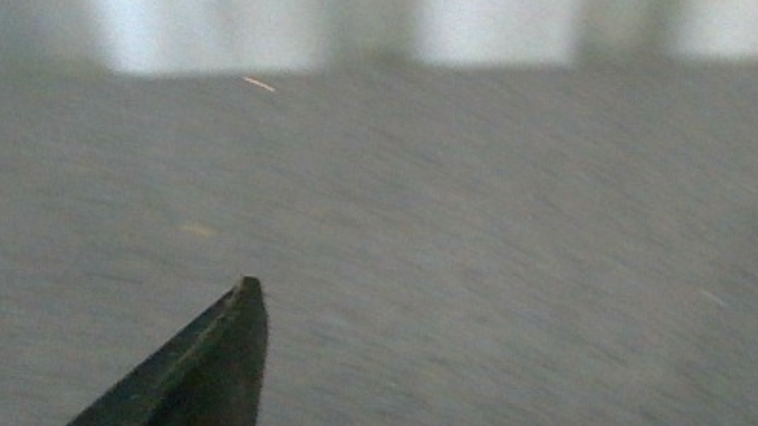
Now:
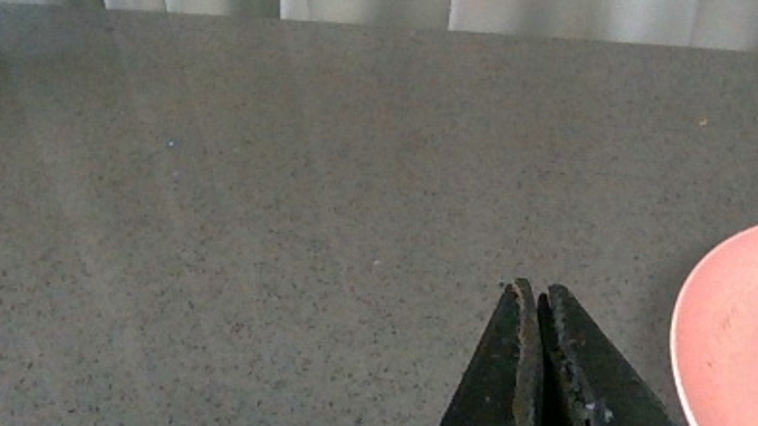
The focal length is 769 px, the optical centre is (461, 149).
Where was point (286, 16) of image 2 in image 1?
out of view
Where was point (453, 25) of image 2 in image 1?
out of view
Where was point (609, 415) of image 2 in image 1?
on the gripper
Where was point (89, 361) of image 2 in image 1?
out of view
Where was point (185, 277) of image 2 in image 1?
out of view
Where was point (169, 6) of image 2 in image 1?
out of view
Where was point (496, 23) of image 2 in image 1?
out of view
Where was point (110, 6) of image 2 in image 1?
out of view
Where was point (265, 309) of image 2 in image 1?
out of view
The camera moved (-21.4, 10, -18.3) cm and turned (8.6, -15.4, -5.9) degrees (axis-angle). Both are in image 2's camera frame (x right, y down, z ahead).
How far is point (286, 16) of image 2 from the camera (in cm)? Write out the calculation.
Match in image 1: out of view, so can't triangulate
Depth ≈ 69.6 cm
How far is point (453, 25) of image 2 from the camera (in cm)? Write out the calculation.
Match in image 1: out of view, so can't triangulate
Depth ≈ 67.7 cm
